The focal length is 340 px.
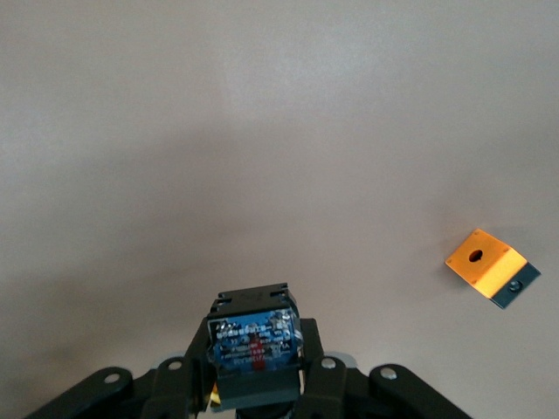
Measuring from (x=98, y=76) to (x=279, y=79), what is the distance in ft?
0.730

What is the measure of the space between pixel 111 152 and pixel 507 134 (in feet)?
1.756

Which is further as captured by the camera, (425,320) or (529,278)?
(425,320)

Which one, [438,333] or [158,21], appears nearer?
[158,21]

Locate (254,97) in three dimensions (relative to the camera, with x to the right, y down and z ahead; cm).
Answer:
(-3.4, -14.4, 42.8)

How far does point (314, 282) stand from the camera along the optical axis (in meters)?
0.516

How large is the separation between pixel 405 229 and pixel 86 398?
0.468 meters

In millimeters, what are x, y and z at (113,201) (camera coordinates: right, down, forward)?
(-229, -13, 458)

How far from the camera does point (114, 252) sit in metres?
0.481

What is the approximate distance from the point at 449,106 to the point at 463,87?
2.8cm

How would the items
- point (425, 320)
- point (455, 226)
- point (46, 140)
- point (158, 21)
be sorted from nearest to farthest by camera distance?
1. point (158, 21)
2. point (46, 140)
3. point (455, 226)
4. point (425, 320)

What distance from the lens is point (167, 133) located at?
436 millimetres

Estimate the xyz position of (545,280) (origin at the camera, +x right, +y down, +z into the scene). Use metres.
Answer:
(0.428, 0.113, 0.542)

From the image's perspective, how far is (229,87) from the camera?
0.423 m

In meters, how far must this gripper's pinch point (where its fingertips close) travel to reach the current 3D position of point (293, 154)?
0.321

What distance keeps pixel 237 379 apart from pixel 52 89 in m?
0.440

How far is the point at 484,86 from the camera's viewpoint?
0.442 meters

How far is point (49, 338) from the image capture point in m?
0.517

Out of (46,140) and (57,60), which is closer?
(57,60)

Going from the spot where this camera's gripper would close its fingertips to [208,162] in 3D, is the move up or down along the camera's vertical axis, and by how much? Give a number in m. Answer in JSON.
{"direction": "up", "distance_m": 0.124}

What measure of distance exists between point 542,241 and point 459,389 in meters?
0.301

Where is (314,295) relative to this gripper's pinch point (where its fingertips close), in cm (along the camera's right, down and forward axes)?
(6.2, 7.1, 35.9)

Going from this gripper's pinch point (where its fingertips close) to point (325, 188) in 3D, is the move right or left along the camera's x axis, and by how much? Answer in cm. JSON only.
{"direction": "right", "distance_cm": 7.2}

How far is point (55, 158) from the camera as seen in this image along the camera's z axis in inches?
17.16

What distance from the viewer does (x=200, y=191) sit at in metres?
0.462

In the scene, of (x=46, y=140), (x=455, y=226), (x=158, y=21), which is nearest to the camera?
(x=158, y=21)

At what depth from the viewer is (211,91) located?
42.3cm
